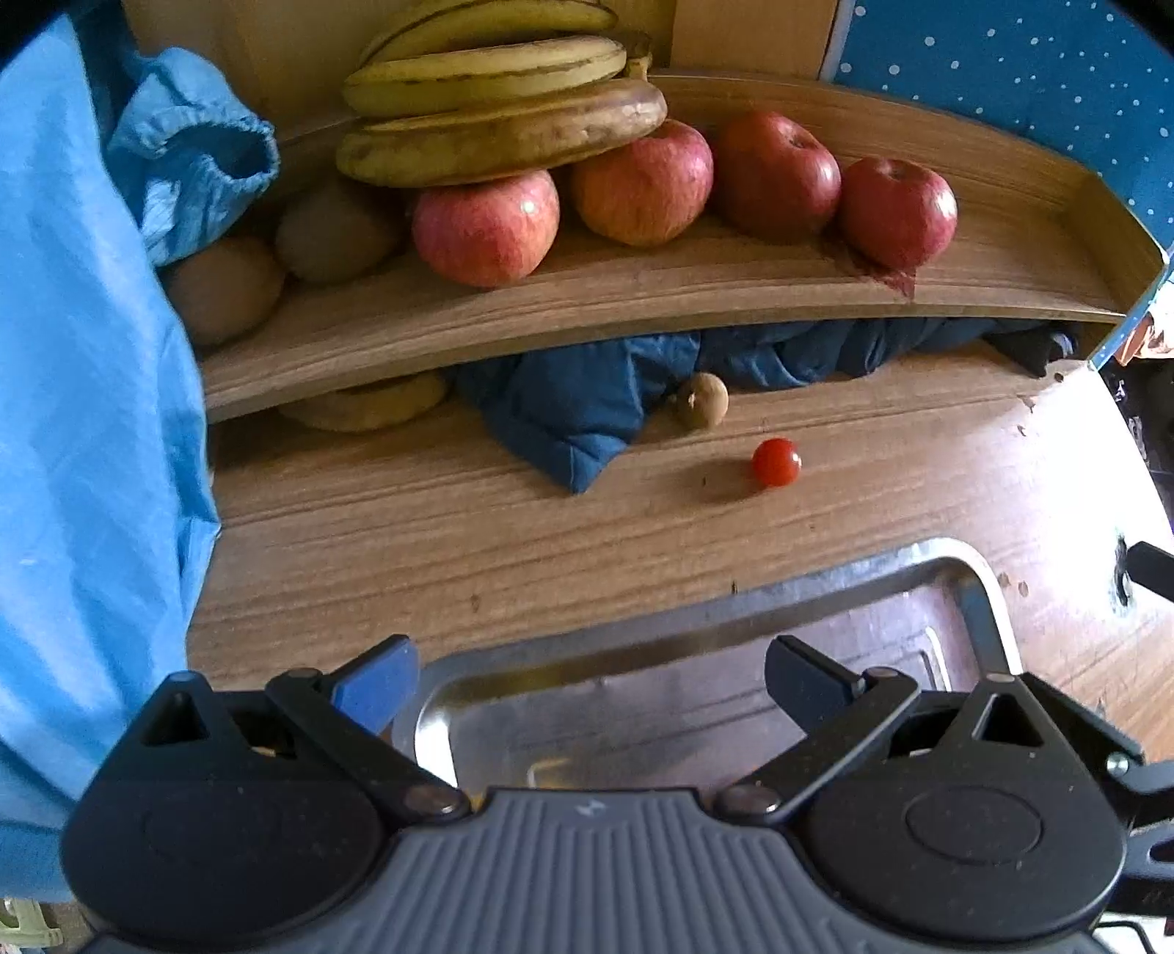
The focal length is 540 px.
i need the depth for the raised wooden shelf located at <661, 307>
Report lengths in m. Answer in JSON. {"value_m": 0.229}
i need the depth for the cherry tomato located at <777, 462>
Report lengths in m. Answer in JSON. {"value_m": 0.253}
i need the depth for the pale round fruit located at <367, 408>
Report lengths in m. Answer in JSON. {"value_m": 0.258}
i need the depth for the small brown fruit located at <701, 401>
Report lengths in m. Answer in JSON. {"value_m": 0.262}
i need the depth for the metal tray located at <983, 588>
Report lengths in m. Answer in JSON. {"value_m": 0.230}
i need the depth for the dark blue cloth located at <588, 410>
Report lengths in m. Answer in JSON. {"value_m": 0.250}
